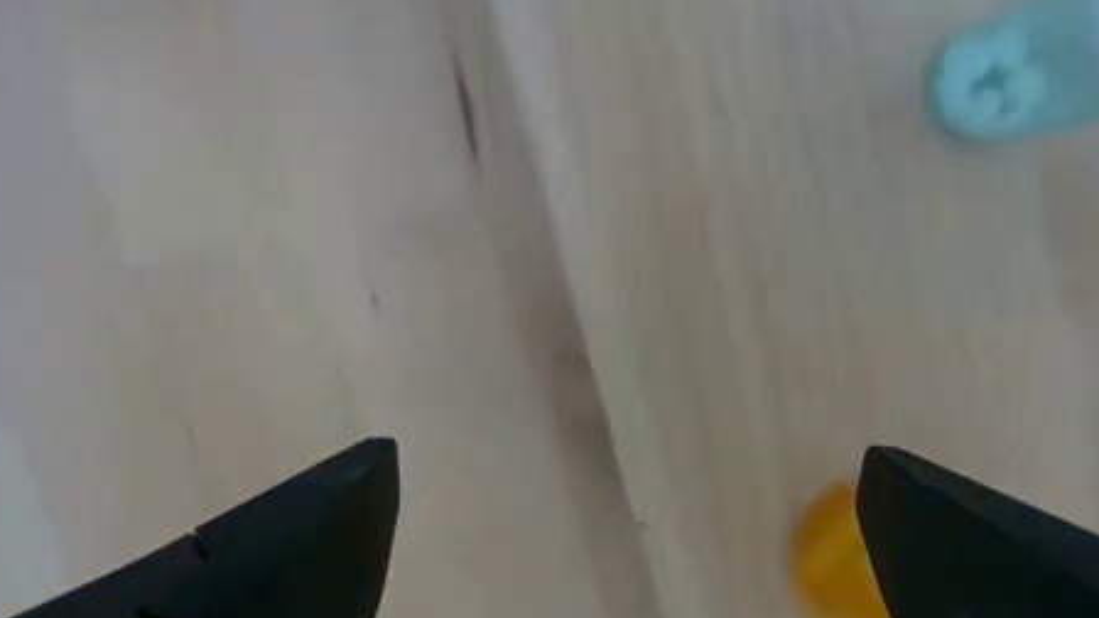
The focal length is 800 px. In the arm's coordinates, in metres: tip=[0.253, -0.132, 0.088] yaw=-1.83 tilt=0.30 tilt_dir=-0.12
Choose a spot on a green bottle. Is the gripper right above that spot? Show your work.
Green bottle: pixel (1095, 20)
Spot straight below the gripper: (621, 424)
Error right in the image ≈ 0.057 m
Error up in the image ≈ 0.059 m
Image right, in the arm's axes = (cos(yaw), sin(yaw)) = (cos(-1.83), sin(-1.83)) = (-0.256, -0.967)
Image up, in the arm's axes = (-sin(yaw), cos(yaw)) = (0.967, -0.256)
Move = error right * image right + error up * image up = 0.057 * (-0.256, -0.967) + 0.059 * (0.967, -0.256) = (0.042, -0.070) m
Target = tip + move = (0.253, -0.132) + (0.042, -0.070) = (0.295, -0.202) m
Distance to move = sqrt(0.042^2 + (-0.070)^2) = 0.082 m
Lined up (within 0.02 m)? 0.082 >= 0.02, so no
